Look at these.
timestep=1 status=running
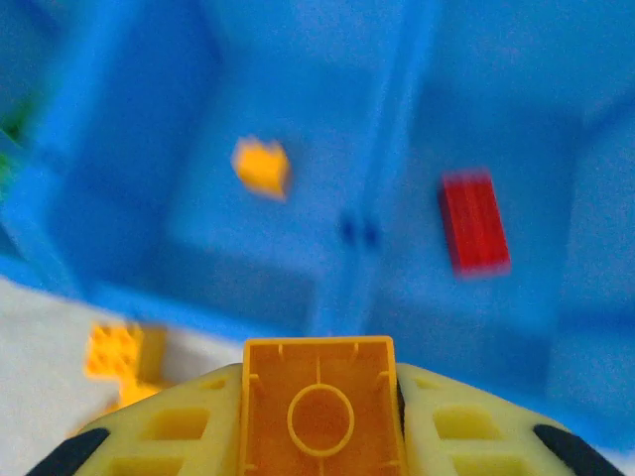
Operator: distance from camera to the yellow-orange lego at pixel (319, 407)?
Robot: Depth: 82 millimetres.
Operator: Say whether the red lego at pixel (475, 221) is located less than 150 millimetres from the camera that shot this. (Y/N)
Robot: N
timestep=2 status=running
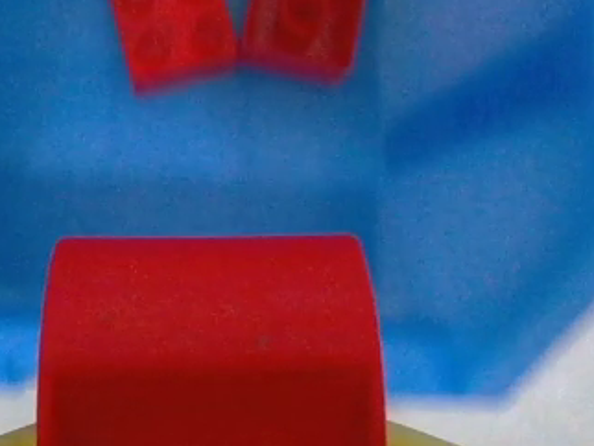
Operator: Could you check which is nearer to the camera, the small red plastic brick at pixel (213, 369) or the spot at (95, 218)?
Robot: The small red plastic brick at pixel (213, 369), I think.
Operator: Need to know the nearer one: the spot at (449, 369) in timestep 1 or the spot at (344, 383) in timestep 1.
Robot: The spot at (344, 383) in timestep 1 is nearer.
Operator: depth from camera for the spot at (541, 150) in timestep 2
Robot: It's about 143 millimetres away.
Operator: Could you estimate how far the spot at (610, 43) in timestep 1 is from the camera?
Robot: That's 225 millimetres.
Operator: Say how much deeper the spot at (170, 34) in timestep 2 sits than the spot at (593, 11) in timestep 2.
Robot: 72 millimetres more distance.
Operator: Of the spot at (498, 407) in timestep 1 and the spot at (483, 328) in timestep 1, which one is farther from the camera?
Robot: The spot at (483, 328) in timestep 1 is farther.
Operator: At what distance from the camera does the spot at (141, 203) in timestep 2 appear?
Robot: Around 215 millimetres.
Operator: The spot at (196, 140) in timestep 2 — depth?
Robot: About 219 millimetres from the camera.
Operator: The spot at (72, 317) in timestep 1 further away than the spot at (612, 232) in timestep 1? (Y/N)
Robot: Y
